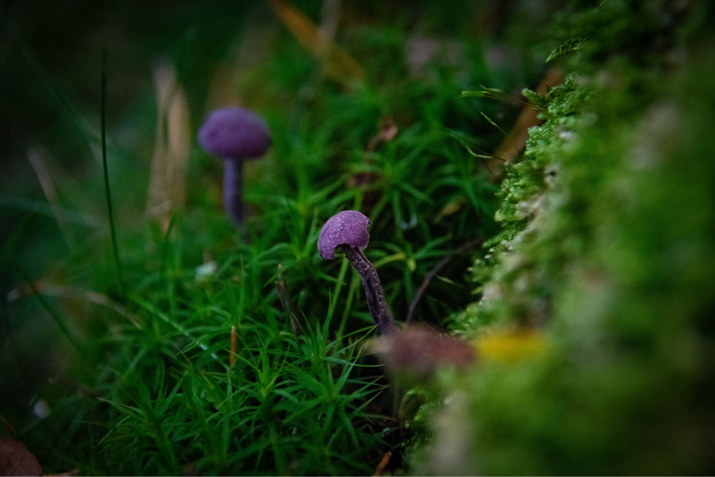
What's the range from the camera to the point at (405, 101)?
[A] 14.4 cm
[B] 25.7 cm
[B] 25.7 cm
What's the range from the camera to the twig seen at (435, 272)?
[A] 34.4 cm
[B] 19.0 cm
[B] 19.0 cm
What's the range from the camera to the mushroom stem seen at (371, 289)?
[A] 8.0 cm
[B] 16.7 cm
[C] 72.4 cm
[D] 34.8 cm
[B] 16.7 cm
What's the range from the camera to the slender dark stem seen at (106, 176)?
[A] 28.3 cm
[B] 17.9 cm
[B] 17.9 cm
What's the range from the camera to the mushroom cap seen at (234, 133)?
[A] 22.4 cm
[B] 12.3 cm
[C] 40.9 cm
[A] 22.4 cm
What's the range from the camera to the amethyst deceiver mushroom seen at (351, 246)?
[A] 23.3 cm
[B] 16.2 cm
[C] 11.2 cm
[B] 16.2 cm
